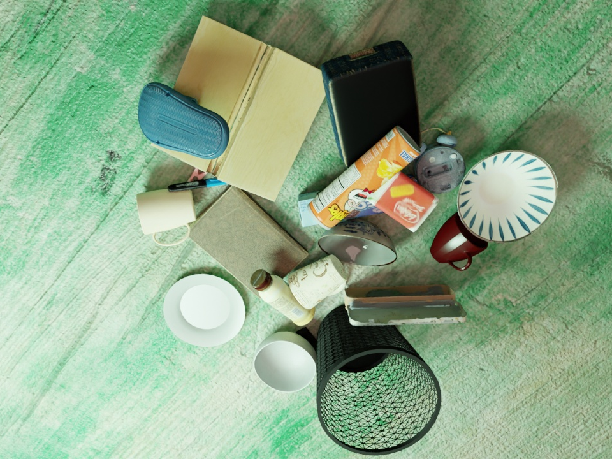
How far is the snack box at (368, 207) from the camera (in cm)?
111.7
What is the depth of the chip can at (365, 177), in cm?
102.5
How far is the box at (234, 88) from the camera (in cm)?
104.5
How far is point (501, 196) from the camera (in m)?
1.054
